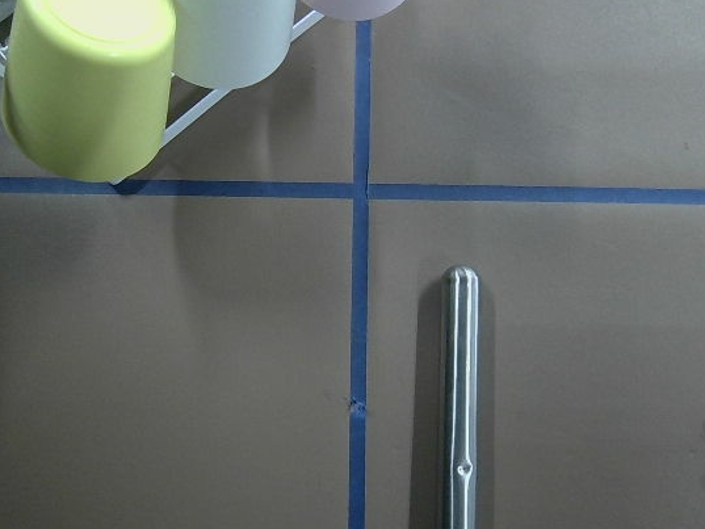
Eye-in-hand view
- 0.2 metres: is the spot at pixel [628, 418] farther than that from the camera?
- Yes
